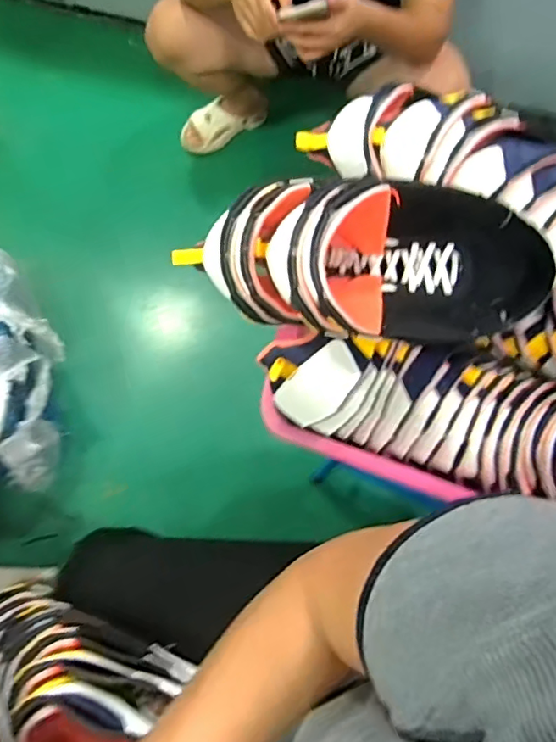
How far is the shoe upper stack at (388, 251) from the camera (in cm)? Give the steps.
Endpoints: (173, 251), (548, 295)
Physical size ≈ 38.0 cm
Size in the image = √((548 - 173)² + (295 - 251)²) = 378 px
Focal length ≈ 550 px
Depth = focal length × physical size / size in the image = 550 × 38.0 / 378 = 55.3 cm
